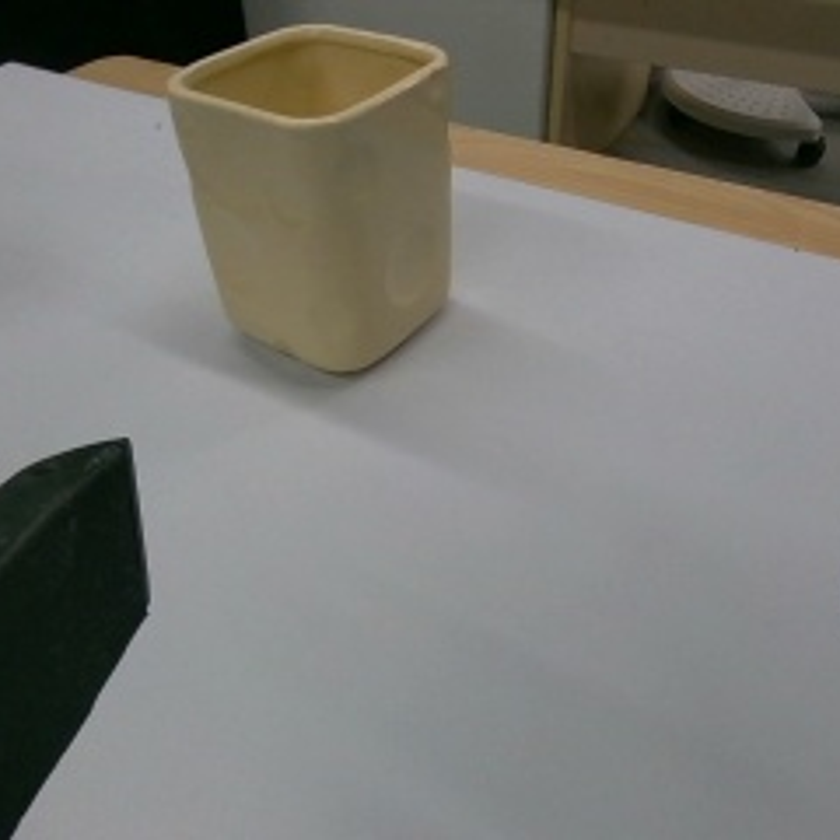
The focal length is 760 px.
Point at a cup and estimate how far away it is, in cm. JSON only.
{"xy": [358, 117], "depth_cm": 24.0}
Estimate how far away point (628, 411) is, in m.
0.291
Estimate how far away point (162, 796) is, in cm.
19.4
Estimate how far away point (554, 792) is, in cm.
19.1
